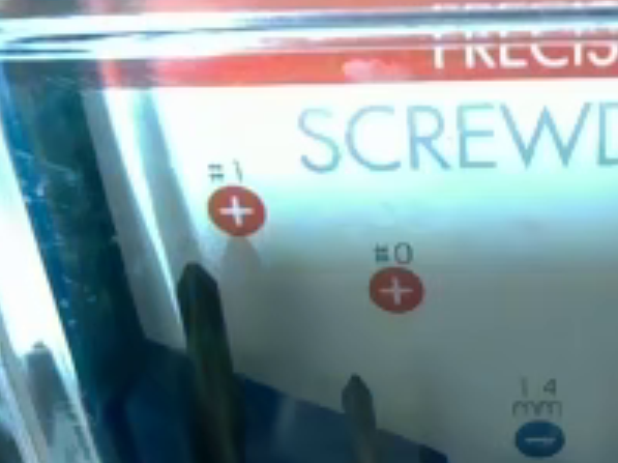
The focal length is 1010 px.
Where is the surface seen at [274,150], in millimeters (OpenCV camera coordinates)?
(-2, -6, 73)

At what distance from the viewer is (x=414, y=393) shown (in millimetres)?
81

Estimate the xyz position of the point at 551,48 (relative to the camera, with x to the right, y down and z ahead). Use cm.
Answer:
(1.6, -1.2, 6.5)

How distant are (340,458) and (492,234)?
24mm

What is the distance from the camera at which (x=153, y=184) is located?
0.075 m

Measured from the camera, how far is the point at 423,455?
0.274 ft

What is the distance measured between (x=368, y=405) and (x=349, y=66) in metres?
0.028

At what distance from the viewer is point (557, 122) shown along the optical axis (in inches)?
2.70

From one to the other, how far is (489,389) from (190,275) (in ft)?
0.081

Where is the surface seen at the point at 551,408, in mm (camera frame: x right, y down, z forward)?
(20, 14, 80)

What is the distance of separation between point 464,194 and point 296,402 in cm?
2.3

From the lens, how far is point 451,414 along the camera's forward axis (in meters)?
0.082

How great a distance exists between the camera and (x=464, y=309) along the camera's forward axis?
0.253ft

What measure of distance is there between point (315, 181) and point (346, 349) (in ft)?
0.047

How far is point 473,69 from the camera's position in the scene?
67 millimetres

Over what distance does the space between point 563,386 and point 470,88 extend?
1.04 inches

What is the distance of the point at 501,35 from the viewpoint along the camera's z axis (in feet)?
0.214

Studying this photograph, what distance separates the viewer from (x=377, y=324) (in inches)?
3.10
